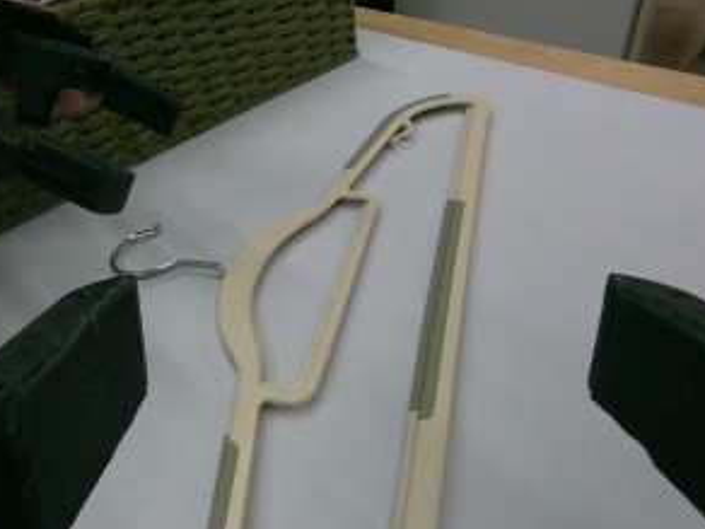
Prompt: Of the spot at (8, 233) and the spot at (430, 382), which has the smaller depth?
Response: the spot at (430, 382)

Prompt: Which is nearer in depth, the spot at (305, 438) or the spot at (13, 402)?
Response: the spot at (13, 402)

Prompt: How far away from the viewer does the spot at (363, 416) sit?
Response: 22.2 cm

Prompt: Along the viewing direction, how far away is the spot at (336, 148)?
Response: 38.6 cm

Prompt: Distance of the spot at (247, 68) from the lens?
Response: 42.7 cm

